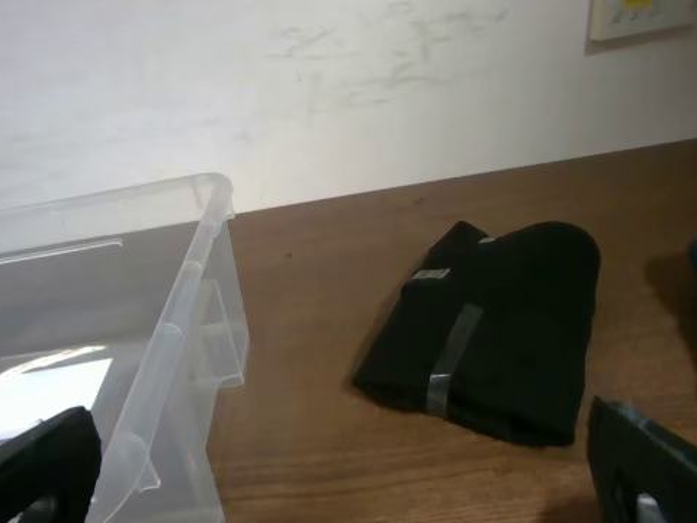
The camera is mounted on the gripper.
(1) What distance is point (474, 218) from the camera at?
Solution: 51.8 cm, roughly.
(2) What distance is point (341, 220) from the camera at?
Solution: 55.9 cm, roughly.
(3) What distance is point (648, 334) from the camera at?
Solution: 34.1 cm, roughly.
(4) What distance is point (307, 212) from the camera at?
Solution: 59.0 cm, roughly.
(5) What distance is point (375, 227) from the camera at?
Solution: 53.3 cm, roughly.
